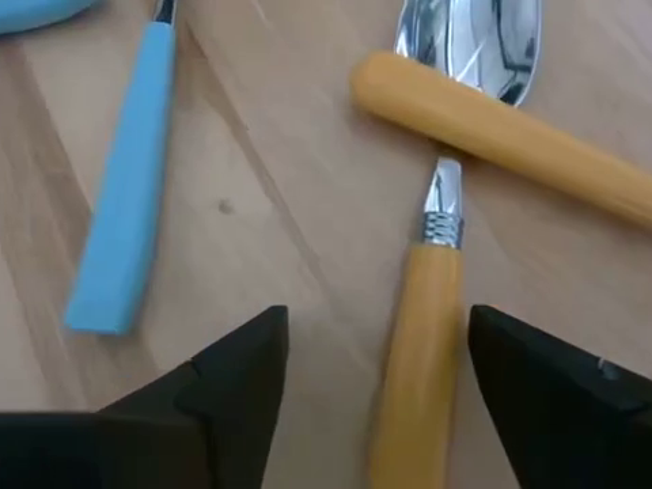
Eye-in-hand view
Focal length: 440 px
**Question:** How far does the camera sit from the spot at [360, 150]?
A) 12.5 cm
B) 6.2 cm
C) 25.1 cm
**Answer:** A

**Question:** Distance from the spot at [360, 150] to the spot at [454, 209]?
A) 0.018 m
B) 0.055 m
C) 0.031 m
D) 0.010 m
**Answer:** C

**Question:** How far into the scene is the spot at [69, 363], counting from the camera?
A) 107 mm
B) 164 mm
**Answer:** A

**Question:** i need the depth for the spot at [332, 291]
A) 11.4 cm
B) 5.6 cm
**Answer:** A

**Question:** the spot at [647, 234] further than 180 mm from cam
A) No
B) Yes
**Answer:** A

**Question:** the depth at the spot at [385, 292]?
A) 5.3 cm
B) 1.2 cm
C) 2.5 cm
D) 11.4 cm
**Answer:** D

